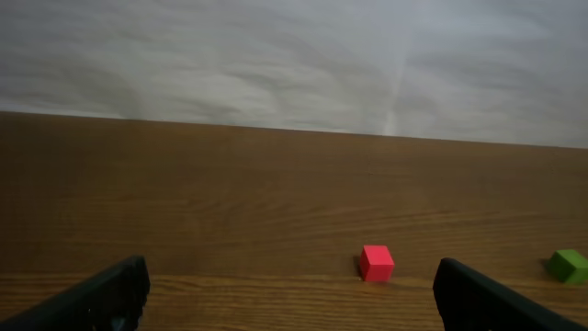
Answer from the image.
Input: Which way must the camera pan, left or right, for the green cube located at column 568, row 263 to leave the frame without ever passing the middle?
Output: left
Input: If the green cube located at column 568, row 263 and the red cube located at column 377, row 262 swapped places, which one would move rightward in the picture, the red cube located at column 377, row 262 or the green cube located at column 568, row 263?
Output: the red cube
